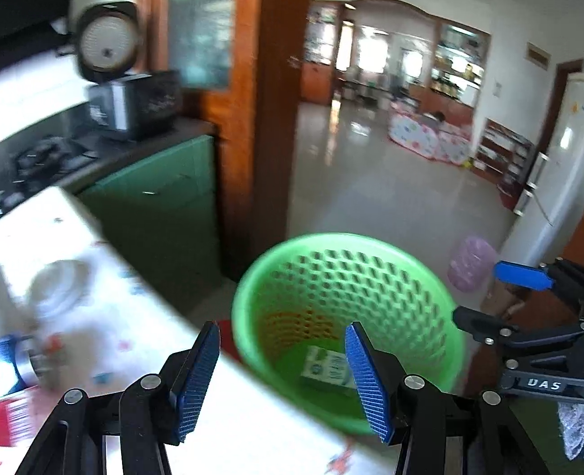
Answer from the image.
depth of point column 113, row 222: 24.9 in
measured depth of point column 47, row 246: 11.5 in
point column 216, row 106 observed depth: 31.7 in
